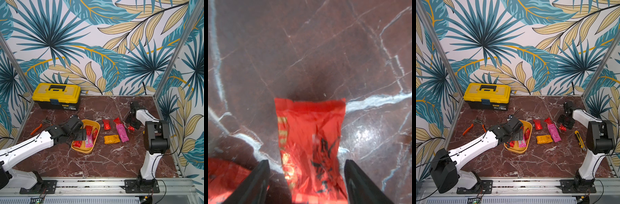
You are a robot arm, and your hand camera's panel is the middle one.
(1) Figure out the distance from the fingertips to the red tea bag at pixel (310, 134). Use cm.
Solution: 2.6
